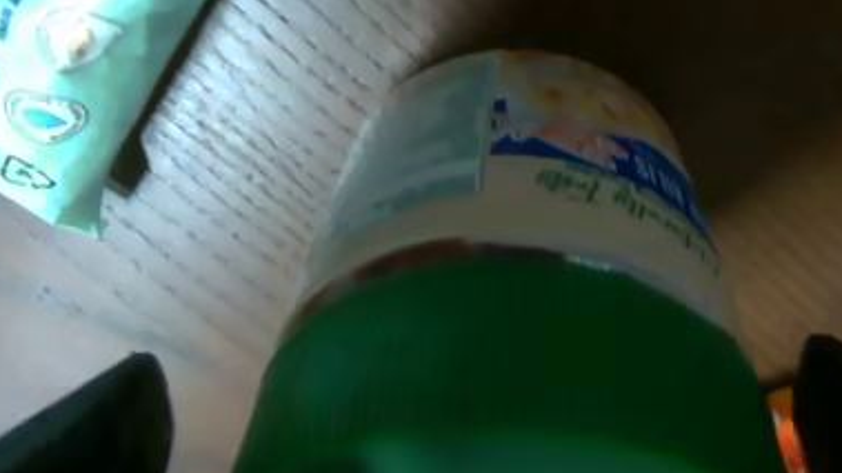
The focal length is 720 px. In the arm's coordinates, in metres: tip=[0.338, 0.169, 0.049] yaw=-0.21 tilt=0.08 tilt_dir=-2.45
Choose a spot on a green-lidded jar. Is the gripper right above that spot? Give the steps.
Green-lidded jar: pixel (518, 236)
Spot straight below the gripper: (482, 174)
Gap right in the image ~ 0.005 m
Gap up in the image ~ 0.028 m (measured parallel to the ground, though from here the point appears below the landing spot)
Image right, in the arm's axes = (cos(yaw), sin(yaw)) = (cos(-0.21), sin(-0.21)) = (0.978, -0.208)
Image up, in the arm's axes = (-sin(yaw), cos(yaw)) = (0.208, 0.978)
Move = gap right * image right + gap up * image up = 0.005 * (0.978, -0.208) + 0.028 * (0.208, 0.978) = (0.011, 0.026) m
Target = tip + move = (0.338, 0.169) + (0.011, 0.026) = (0.349, 0.195) m
Length of the move = sqrt(0.011**2 + 0.026**2) = 0.028 m
Lined up (within 0.02 m)? 0.028 >= 0.02, so no
